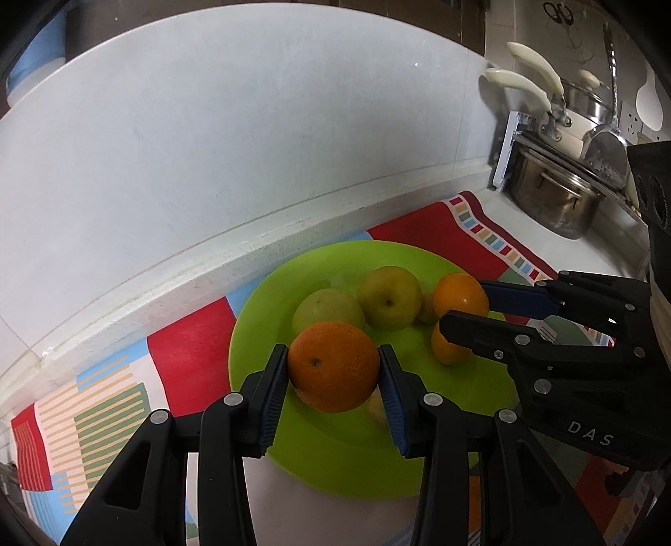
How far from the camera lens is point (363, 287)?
7.07 inches

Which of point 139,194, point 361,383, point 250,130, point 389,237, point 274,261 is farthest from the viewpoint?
point 389,237

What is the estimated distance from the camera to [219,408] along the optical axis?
6.9 centimetres

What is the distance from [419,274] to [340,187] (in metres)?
0.114

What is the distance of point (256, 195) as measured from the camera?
0.198m

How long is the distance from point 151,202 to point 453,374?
10.06 inches

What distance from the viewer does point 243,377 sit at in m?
0.158

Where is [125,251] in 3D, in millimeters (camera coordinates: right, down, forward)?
(-161, -26, 151)

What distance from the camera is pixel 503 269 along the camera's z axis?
0.251 metres

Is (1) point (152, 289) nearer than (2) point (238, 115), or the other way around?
(2) point (238, 115)

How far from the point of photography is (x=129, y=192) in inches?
5.12

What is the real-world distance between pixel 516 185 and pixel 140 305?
22.10 inches

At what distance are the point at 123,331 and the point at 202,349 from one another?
81 mm

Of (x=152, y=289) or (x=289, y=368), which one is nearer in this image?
(x=289, y=368)

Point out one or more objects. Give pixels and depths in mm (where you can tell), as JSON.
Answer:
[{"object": "large orange", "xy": [334, 366], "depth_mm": 96}, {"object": "steel pot", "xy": [554, 197]}, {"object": "green plate", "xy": [269, 310], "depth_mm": 198}]

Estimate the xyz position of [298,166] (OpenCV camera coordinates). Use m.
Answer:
(-0.029, -0.102, 0.204)

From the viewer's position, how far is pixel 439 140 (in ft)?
0.919

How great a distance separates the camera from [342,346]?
0.328 feet
